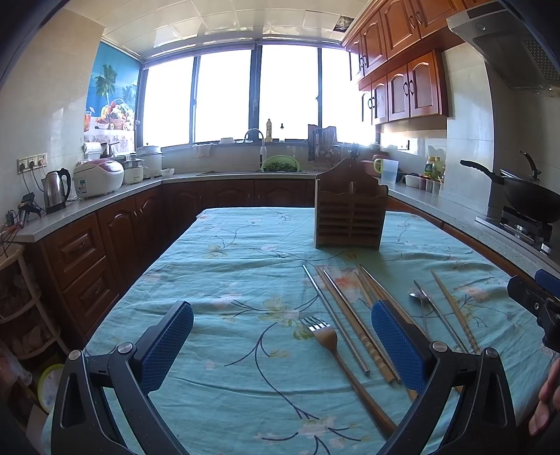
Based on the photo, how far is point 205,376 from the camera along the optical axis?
0.180 metres

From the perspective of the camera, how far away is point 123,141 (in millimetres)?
1539

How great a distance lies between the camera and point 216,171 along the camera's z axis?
2.050 m

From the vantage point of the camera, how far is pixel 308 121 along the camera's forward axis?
2.162 metres

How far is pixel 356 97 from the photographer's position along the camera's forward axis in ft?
6.694

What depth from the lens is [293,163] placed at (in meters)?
1.881

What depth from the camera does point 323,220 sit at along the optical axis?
0.460 meters

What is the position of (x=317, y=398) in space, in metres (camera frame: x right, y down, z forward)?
(0.033, 0.150, 0.162)

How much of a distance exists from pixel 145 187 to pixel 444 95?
191.7cm

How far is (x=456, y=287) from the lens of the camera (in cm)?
30.1

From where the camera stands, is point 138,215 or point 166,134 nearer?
point 138,215

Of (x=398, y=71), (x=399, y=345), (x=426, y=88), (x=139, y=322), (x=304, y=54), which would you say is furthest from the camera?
(x=304, y=54)

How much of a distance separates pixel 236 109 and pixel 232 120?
12.8cm

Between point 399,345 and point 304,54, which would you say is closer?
point 399,345

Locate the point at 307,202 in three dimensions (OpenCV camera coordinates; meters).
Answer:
(0.191, -0.260, 1.644)

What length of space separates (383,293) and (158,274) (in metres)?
0.386

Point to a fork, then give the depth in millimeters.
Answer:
[320,333], 241 millimeters

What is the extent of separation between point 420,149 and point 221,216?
167.1cm
